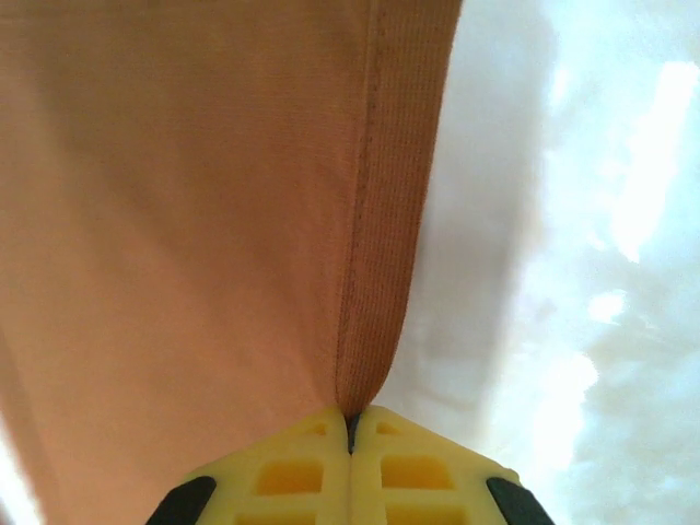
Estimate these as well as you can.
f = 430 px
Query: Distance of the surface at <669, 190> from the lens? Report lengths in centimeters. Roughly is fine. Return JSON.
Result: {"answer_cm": 9}
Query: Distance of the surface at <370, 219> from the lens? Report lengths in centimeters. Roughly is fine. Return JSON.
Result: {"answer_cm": 10}
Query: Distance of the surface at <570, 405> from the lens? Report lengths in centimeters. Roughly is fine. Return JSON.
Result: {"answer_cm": 12}
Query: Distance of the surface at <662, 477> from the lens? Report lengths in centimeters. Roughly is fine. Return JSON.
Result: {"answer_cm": 12}
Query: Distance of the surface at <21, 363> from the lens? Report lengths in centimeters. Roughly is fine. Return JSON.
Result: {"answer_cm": 17}
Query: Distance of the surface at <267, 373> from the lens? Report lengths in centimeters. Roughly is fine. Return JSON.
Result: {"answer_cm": 14}
